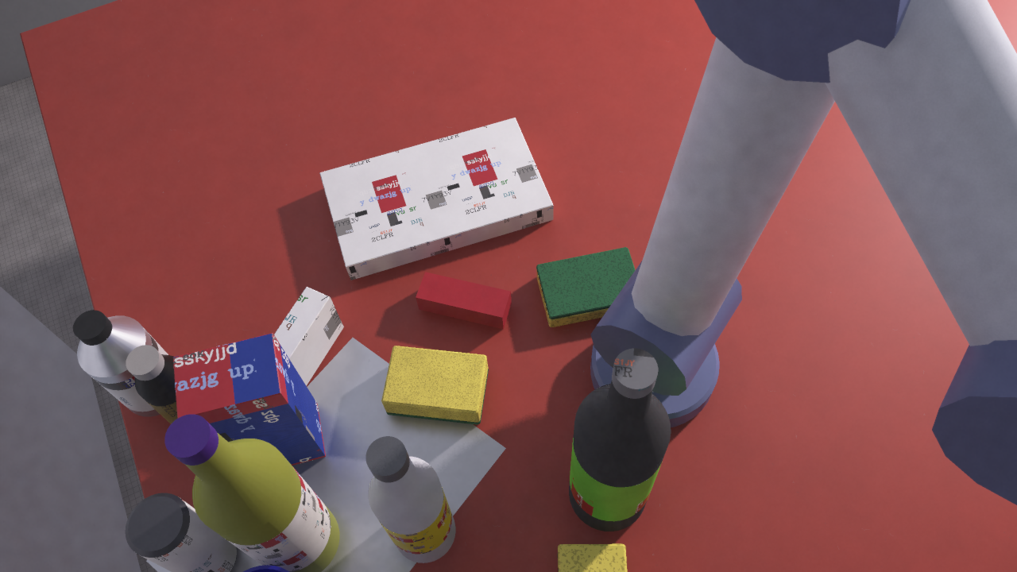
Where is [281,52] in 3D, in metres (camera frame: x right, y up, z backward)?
(-0.302, 0.312, -1.147)

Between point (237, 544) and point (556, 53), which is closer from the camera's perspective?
point (237, 544)

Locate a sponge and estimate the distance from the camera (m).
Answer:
[435, 384], 0.867 m

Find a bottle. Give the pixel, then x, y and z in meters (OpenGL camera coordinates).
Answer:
(254, 497), at (-0.188, -0.157, -0.638)

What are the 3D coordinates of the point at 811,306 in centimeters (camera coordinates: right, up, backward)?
(32.9, -2.2, -93.4)

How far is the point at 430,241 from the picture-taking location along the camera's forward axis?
95.7cm

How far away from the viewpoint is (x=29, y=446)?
1.398 metres

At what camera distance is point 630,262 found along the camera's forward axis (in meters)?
0.939

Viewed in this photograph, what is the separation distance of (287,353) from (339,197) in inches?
8.64

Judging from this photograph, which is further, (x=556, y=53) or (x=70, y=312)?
(x=70, y=312)

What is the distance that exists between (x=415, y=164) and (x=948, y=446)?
0.707 meters

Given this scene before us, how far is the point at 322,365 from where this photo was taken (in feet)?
3.023

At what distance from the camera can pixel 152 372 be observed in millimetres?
780

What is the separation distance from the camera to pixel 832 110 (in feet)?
3.492

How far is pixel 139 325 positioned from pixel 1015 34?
1111 mm

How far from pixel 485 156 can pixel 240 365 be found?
0.405m

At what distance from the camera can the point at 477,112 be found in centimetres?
108.4

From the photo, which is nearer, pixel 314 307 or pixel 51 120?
pixel 314 307

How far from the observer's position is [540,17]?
1160 mm
